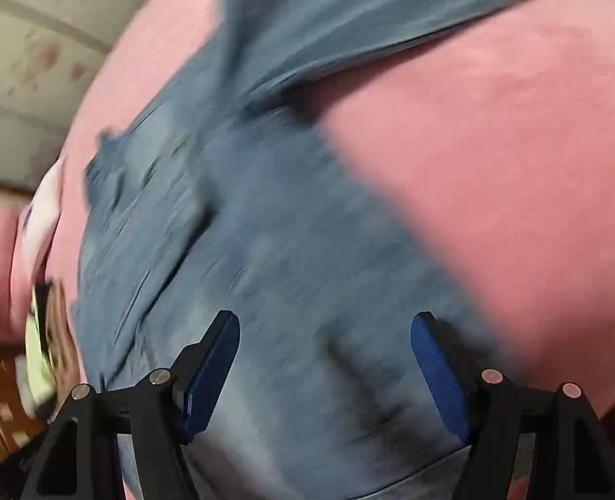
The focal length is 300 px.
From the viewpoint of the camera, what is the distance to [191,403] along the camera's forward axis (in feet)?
0.225

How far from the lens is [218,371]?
8.9 centimetres

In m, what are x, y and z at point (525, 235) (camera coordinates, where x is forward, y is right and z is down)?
(0.111, 0.100, -0.006)

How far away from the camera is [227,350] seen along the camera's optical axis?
100 millimetres

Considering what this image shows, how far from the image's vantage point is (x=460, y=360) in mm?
79

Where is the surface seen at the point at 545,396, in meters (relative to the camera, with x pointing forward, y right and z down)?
(0.057, 0.068, 0.043)

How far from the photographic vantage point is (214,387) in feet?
0.277

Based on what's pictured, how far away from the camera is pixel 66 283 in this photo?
561 millimetres

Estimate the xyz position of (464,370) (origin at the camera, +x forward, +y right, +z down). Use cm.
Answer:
(7.5, 4.6, 3.6)

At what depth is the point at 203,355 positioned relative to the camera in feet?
0.284

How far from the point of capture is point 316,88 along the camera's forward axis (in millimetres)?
189

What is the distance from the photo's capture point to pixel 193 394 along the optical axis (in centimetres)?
7.1
